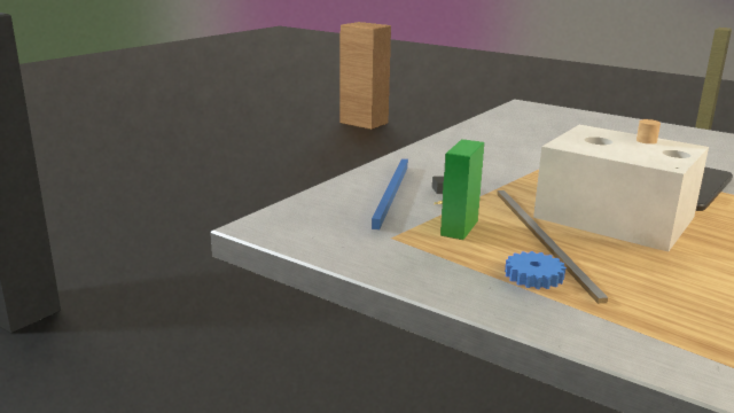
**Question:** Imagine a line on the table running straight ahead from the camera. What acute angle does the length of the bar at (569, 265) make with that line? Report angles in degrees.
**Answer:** About 10 degrees.

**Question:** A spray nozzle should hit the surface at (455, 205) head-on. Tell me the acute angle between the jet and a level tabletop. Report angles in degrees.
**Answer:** About 0 degrees.

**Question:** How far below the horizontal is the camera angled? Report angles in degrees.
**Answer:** About 22 degrees.

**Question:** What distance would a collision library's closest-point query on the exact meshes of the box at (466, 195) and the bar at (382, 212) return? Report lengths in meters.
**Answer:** About 0.06 m.

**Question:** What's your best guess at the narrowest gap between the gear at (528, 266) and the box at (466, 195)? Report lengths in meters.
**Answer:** About 0.06 m.

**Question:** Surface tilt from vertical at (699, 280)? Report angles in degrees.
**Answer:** About 90 degrees.

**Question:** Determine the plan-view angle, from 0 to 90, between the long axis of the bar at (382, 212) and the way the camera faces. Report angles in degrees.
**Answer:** About 11 degrees.

